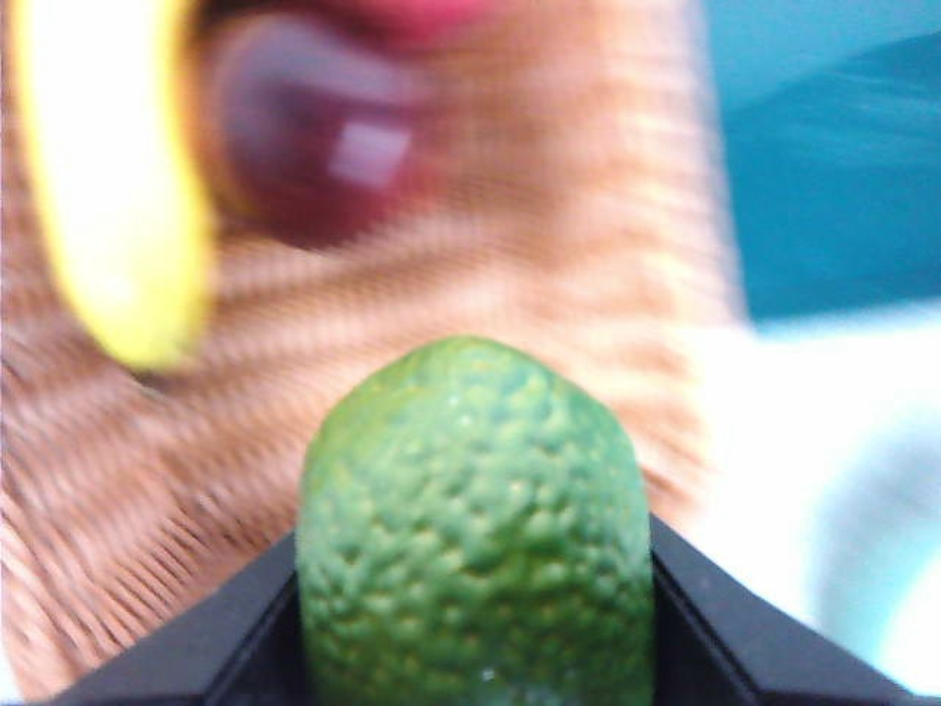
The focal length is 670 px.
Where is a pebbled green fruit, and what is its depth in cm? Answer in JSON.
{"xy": [475, 528], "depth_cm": 7.5}
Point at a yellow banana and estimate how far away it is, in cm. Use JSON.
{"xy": [122, 199], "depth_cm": 17.0}
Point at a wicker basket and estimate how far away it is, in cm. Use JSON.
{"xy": [569, 246], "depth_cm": 22.1}
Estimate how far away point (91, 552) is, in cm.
18.6
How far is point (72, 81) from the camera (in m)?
0.166
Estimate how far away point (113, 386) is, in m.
0.205
